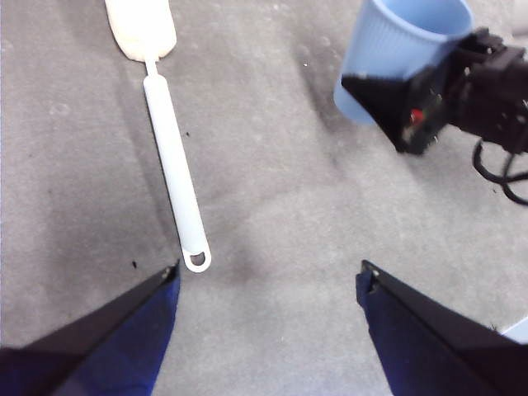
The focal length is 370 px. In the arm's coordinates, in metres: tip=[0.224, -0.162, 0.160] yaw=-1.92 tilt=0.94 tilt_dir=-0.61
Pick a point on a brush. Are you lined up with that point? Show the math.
Brush: at (173, 181)
Where the gripper would land if it went straight down: (199, 345)
Gap right in the picture ≈ -0.034 m
Gap up in the picture ≈ 0.110 m
Picture right, in the arm's axes = (cos(yaw), sin(yaw)) = (cos(-1.92), sin(-1.92)) = (-0.342, -0.940)
Picture up, in the arm's axes = (-sin(yaw), cos(yaw)) = (0.940, -0.342)
Move = gap right · picture right + gap up · picture up = -0.034 · (-0.342, -0.940) + 0.110 · (0.940, -0.342) = (0.115, -0.006) m
Goal = tip + move = (0.224, -0.162) + (0.115, -0.006) = (0.339, -0.168) m
Distance to move = √(0.115² + (-0.006)²) = 0.115 m
Lined up (within 0.02 m)? 0.115 ≥ 0.02, so no
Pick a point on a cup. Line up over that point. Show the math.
Cup: at (396, 49)
Where the gripper would land if it went straight down: (199, 345)
Gap right in the picture ≈ 0.103 m
Gap up in the picture ≈ 0.185 m
Picture right, in the arm's axes = (cos(yaw), sin(yaw)) = (cos(-1.92), sin(-1.92)) = (-0.342, -0.940)
Picture up, in the arm's axes = (-sin(yaw), cos(yaw)) = (0.940, -0.342)
Move = gap right · picture right + gap up · picture up = 0.103 · (-0.342, -0.940) + 0.185 · (0.940, -0.342) = (0.139, -0.160) m
Goal = tip + move = (0.224, -0.162) + (0.139, -0.160) = (0.363, -0.322) m
Distance to move = √(0.139² + (-0.160)²) = 0.212 m
Lined up to begin with (within 0.02 m)? 0.212 ≥ 0.02, so no
